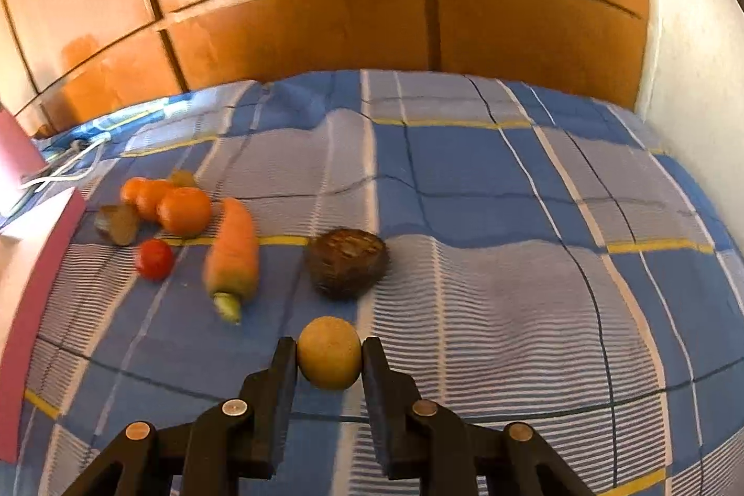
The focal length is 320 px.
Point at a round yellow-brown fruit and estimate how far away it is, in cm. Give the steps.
Location: (329, 353)
Edges: (328, 316), (330, 390)
Apparent size = √((330 - 328)² + (390 - 316)²) = 74 px
Real size ≈ 2.8 cm
Distance from the camera = focal length × real size / apparent size = 320 × 2.8 / 74 = 12.1 cm
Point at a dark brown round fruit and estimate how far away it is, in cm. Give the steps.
Location: (346, 262)
Edges: (307, 270), (388, 254)
Apparent size = √((388 - 307)² + (270 - 254)²) = 83 px
Real size ≈ 4.3 cm
Distance from the camera = focal length × real size / apparent size = 320 × 4.3 / 83 = 16.6 cm
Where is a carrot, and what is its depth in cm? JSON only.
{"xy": [233, 255], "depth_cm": 17.0}
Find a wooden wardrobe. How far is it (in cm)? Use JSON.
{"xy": [335, 15], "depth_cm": 34.0}
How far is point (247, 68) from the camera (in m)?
0.41
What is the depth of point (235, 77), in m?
0.42
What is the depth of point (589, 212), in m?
0.18
